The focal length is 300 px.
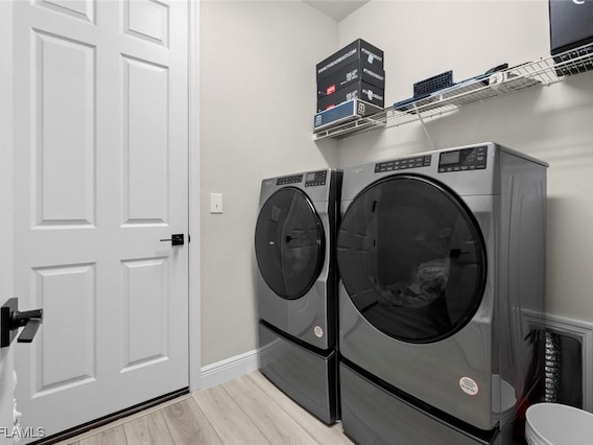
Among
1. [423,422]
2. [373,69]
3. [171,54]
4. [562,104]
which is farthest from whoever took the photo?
[373,69]

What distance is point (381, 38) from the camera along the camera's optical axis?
7.08 feet

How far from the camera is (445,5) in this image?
177 centimetres

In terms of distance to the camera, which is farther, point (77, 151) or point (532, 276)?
point (77, 151)

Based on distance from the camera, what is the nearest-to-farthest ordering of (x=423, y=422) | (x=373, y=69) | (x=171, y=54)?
(x=423, y=422)
(x=171, y=54)
(x=373, y=69)

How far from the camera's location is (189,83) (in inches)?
70.1

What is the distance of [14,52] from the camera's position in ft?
4.31

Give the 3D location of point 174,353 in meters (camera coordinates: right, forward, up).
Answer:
(-0.69, 1.74, -0.75)

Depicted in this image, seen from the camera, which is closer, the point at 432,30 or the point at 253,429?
the point at 253,429

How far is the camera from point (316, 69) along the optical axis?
2.33 meters

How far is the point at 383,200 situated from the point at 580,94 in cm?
106

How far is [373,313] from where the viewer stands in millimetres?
1213

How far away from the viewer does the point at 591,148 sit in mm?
1275

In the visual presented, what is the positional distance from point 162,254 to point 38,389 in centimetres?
77

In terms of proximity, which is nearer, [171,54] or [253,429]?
[253,429]

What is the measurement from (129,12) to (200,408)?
2139 millimetres

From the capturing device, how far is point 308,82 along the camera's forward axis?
2330mm

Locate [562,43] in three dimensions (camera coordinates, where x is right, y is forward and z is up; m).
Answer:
(1.03, 1.12, 0.69)

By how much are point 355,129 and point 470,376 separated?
5.63ft

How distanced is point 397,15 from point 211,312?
2.35 m

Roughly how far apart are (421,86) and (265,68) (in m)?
1.07

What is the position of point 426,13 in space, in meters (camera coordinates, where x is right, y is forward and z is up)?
(0.83, 1.87, 1.34)

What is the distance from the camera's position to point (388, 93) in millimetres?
2116
